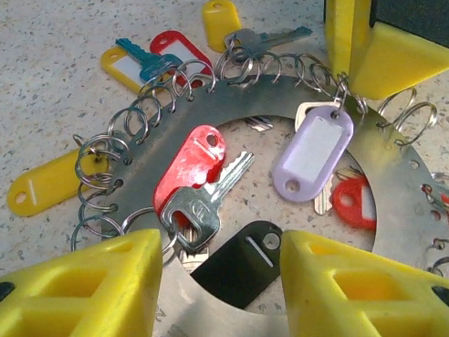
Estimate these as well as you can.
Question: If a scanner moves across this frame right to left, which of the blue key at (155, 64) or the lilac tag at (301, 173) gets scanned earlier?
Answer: the lilac tag

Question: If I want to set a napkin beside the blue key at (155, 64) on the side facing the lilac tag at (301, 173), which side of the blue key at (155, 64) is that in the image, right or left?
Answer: right

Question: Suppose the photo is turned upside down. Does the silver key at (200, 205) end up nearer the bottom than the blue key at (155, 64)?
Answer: no

